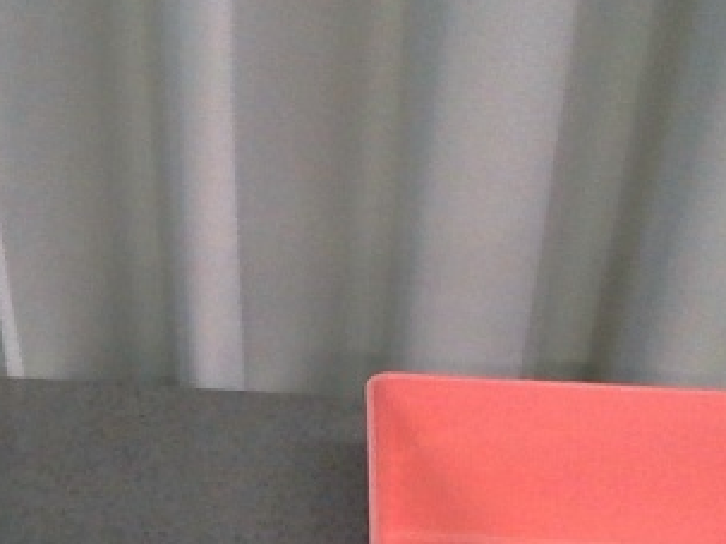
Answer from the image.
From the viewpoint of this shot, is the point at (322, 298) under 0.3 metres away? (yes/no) No
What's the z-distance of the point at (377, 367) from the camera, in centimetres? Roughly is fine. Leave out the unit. 70
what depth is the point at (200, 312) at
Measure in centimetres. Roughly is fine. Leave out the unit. 66
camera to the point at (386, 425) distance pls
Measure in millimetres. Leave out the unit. 514
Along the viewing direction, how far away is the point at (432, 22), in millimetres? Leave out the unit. 584
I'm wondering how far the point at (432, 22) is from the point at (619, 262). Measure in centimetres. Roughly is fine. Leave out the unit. 21
